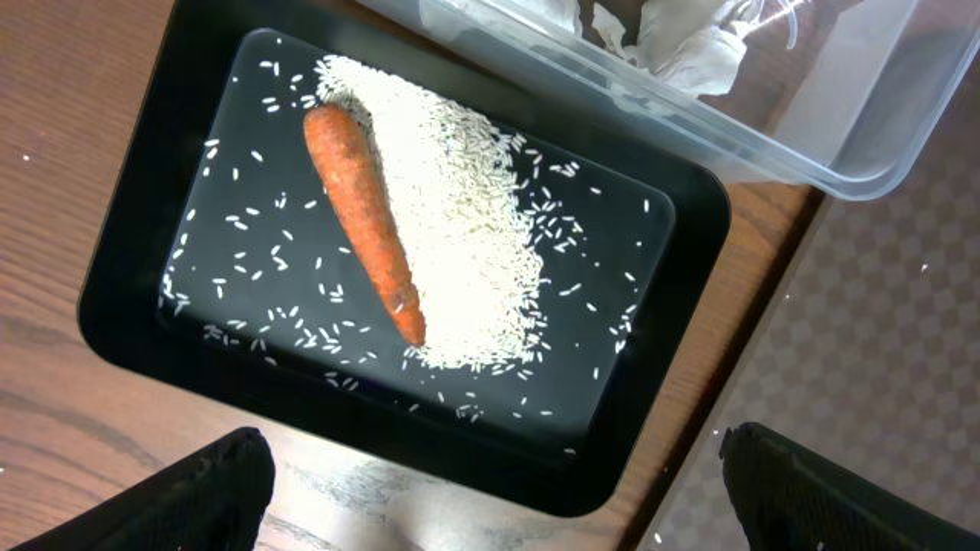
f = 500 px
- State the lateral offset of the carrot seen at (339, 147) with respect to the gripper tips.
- Left: 7.3cm.
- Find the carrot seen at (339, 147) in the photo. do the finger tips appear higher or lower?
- Lower.
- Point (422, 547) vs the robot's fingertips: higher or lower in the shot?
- Lower.
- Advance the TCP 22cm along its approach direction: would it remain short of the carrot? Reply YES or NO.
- NO.
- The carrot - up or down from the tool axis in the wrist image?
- Up.
